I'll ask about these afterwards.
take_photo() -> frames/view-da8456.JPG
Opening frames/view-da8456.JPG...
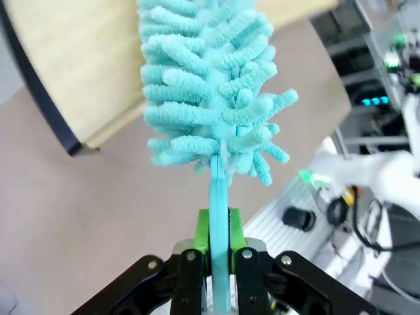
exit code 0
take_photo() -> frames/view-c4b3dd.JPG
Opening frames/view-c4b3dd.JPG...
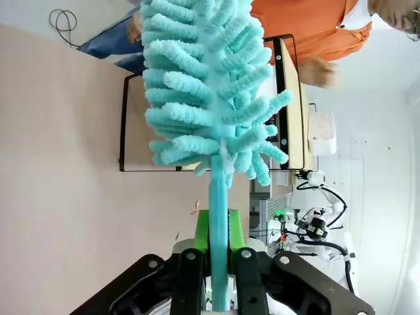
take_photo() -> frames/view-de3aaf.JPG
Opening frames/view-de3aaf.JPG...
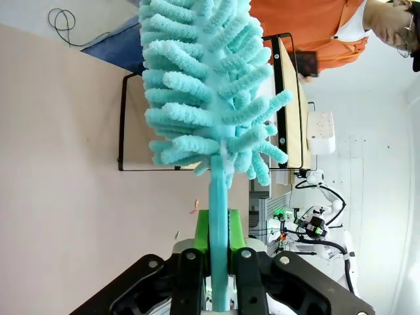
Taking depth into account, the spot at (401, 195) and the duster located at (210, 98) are 399.4 centimeters apart.
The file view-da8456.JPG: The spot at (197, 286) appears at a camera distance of 8.3 centimeters.
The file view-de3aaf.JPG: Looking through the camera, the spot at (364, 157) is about 310.8 centimeters away.
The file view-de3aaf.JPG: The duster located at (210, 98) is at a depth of 11.3 centimeters.
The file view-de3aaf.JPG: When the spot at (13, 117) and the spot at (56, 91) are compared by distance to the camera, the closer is the spot at (13, 117).
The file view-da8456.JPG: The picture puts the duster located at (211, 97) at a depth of 11.4 centimeters.
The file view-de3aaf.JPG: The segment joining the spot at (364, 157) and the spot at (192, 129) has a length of 382.0 centimeters.
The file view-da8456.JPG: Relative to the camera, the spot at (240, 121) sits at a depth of 11.2 centimeters.
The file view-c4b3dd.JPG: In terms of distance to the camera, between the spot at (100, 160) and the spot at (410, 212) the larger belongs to the spot at (410, 212).
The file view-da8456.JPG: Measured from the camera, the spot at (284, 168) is 66.2 centimeters away.
